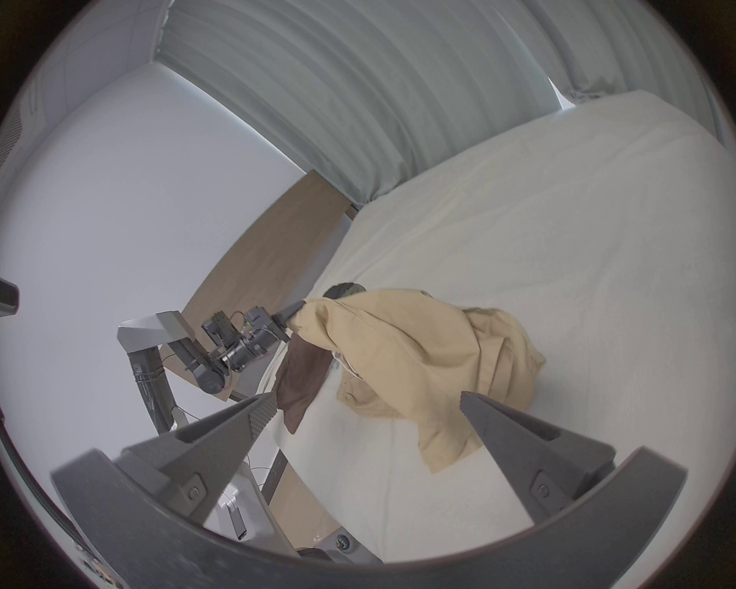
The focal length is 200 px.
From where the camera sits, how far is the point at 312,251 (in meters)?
1.18

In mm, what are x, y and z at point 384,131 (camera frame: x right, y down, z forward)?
(96, -915, 919)

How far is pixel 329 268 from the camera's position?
1068mm

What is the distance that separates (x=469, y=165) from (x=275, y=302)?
3.678ft

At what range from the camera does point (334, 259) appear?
111.3 cm

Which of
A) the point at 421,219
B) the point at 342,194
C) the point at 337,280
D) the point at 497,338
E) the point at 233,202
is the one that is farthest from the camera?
the point at 342,194

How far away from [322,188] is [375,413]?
1.40 meters

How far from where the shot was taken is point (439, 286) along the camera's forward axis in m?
0.43

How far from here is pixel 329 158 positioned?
3.888ft

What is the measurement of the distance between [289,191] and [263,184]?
0.19 m

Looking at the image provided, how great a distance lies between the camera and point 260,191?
1086 mm

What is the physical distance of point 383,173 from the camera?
3.807 feet

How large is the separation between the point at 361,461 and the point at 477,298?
374mm

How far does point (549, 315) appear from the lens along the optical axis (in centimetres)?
22.8

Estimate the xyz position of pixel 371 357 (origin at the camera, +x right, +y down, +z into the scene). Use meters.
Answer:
(0.006, 0.101, 0.315)

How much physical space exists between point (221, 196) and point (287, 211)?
416 millimetres

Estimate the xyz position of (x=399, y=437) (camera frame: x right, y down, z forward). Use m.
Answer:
(0.053, 0.239, 0.289)

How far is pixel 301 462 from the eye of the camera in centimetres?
38.5

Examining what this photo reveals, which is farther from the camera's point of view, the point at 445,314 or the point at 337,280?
the point at 337,280

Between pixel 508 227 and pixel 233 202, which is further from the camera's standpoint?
pixel 233 202

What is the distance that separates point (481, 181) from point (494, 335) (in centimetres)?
57.6

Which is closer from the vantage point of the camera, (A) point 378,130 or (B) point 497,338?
(B) point 497,338

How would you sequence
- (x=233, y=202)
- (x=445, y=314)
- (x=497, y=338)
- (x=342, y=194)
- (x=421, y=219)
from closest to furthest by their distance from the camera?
(x=497, y=338)
(x=445, y=314)
(x=421, y=219)
(x=233, y=202)
(x=342, y=194)
